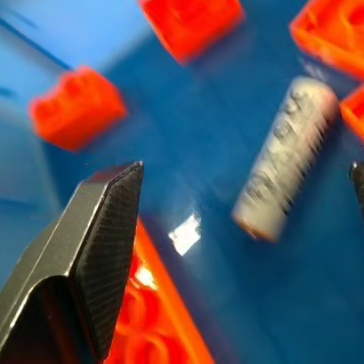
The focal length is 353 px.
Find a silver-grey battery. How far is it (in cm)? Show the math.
Position in the image: (286, 158)
Opposite edges: (249, 233), (321, 82)
Apparent span = √((321 − 249)² + (233 − 82)²) = 167 px
Physical span ≈ 5.2 cm
Depth = focal length × physical span ÷ apparent span = 353 × 5.2 ÷ 167 = 11.0 cm
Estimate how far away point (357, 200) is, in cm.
10.2
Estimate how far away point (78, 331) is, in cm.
6.3
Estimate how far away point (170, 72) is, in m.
0.14
